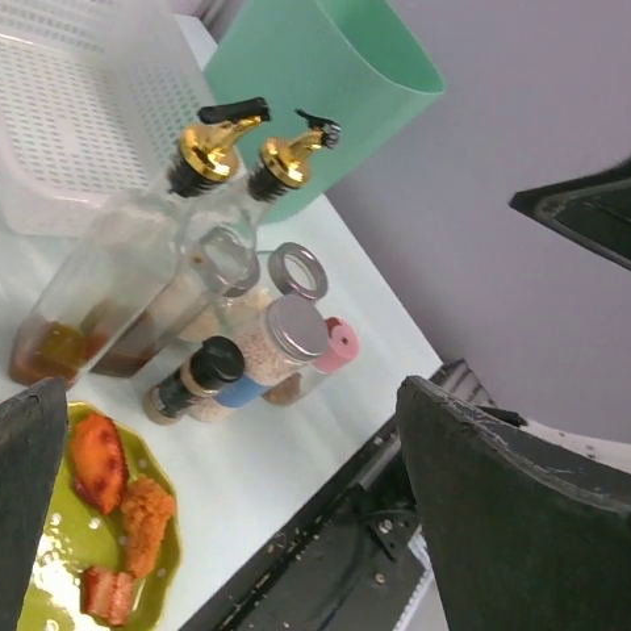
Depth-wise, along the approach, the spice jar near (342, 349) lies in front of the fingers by 9.8 inches.
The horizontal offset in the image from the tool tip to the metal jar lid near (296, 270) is 2.5 inches right.
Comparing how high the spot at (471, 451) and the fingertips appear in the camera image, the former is lower.
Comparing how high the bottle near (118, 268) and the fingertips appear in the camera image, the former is higher.
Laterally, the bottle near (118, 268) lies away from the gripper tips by 2.8 inches left.
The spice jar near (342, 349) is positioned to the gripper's right.
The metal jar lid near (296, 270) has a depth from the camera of 22.9 inches.
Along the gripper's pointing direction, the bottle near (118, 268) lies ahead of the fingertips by 6.6 inches.
